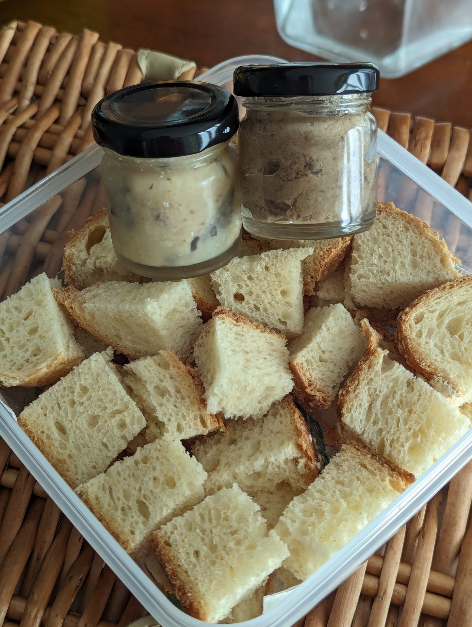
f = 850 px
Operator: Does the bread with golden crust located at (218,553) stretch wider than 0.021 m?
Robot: yes
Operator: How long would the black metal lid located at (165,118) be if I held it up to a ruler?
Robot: Estimated 0.046 m.
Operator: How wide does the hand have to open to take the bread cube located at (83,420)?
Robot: Around 0.043 m, I'd say.
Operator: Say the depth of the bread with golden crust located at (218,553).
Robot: 0.258 m, roughly.
